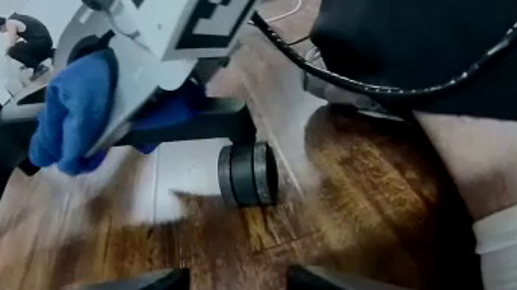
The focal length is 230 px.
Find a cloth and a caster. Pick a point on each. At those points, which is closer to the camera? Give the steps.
Cloth: at (76, 112), depth ≈ 11.7 cm
Caster: at (247, 171), depth ≈ 19.1 cm
Comparison: 11.7 < 19.1
Answer: cloth
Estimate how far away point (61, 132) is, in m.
0.131
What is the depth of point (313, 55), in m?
0.230
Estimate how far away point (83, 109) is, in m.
0.119
